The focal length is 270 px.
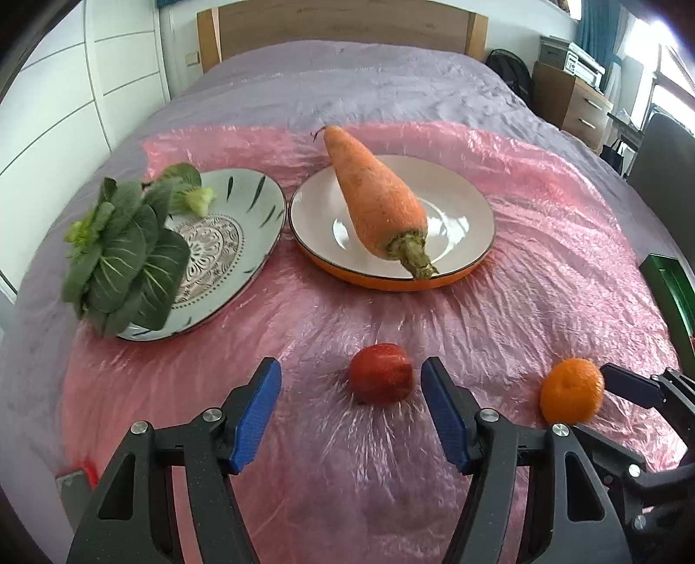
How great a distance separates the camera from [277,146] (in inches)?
10.18

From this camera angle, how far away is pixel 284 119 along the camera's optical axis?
0.343m

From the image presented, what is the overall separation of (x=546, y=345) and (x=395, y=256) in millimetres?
119

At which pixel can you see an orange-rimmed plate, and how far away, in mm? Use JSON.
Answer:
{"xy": [461, 226], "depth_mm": 198}

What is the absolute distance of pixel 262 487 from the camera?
0.313ft

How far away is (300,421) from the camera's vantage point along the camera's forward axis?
118 mm

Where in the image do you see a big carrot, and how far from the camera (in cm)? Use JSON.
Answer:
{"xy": [374, 200], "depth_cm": 16.4}

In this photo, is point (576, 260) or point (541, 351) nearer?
point (541, 351)

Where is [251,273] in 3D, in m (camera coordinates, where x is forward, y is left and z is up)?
(0.161, 0.061, 0.012)

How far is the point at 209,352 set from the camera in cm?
13.3

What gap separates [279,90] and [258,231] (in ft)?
1.722

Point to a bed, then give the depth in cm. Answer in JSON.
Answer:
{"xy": [348, 83], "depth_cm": 53.4}

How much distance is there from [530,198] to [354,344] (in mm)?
262

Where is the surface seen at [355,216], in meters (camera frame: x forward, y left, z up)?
(0.174, -0.005, 0.051)

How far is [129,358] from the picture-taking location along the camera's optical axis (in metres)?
0.124

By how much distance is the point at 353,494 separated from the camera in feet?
0.324

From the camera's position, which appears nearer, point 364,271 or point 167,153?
point 364,271

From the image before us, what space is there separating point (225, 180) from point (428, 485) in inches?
11.79

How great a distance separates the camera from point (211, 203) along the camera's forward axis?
0.238m

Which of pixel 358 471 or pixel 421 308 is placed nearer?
pixel 358 471
